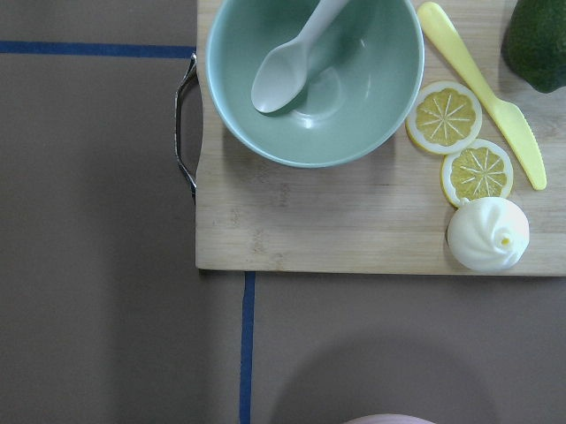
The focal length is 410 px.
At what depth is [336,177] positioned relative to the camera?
33.3cm

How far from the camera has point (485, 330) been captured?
1.135 ft

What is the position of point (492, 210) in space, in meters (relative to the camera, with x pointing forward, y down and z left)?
(0.305, 0.000, -0.155)

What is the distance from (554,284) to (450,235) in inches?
4.26

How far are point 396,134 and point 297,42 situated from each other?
111 millimetres

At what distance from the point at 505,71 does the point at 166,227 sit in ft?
1.000

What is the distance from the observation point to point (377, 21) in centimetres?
28.0

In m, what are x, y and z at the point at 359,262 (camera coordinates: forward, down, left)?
(0.337, 0.043, -0.062)

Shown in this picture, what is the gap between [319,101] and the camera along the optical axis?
31.1cm

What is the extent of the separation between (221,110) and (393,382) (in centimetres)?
26.4

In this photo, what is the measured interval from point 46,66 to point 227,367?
0.962ft

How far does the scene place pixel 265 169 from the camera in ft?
1.087

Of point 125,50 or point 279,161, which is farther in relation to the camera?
point 125,50

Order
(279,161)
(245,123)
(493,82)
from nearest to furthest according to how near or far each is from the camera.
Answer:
1. (279,161)
2. (245,123)
3. (493,82)

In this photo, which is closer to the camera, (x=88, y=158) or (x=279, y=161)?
(x=279, y=161)

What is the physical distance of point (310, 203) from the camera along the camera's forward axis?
13.12 inches

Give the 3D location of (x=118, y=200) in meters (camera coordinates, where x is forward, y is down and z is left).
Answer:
(0.342, -0.008, 0.138)

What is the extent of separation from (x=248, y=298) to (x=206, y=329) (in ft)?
0.147

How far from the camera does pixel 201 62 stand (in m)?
0.325

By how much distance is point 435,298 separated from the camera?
0.345 metres

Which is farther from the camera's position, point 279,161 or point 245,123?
point 245,123

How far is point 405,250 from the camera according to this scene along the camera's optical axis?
336mm

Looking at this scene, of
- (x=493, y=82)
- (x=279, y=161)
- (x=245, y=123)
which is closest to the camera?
(x=279, y=161)
